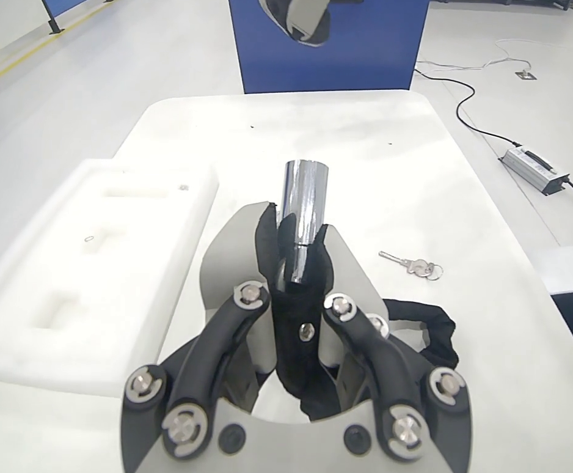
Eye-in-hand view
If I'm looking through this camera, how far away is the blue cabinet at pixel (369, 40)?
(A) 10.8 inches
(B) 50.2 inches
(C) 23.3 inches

(C) 23.3 inches

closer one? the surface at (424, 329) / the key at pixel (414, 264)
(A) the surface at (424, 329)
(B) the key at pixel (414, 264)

(A) the surface at (424, 329)

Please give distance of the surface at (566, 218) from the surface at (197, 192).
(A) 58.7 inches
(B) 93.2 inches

(A) 58.7 inches

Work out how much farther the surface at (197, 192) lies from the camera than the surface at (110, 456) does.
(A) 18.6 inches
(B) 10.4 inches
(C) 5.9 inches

(C) 5.9 inches

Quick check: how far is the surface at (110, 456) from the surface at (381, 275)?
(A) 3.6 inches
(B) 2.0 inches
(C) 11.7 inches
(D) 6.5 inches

(C) 11.7 inches

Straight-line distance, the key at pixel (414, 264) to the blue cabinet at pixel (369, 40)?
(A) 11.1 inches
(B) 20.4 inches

(B) 20.4 inches

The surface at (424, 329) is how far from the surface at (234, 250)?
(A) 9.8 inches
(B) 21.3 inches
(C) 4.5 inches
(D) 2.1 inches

(A) 9.8 inches

